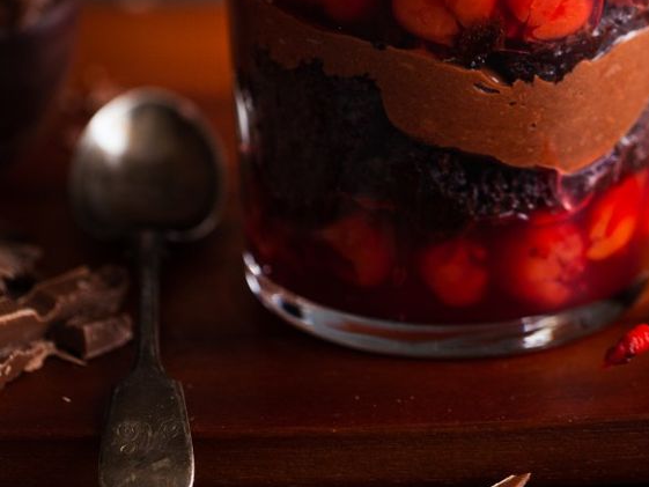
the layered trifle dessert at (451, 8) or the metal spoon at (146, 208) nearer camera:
the layered trifle dessert
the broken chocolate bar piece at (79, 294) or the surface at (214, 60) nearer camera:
the broken chocolate bar piece at (79, 294)
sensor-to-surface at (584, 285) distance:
463 millimetres
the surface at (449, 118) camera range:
437 millimetres
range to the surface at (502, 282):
453 millimetres
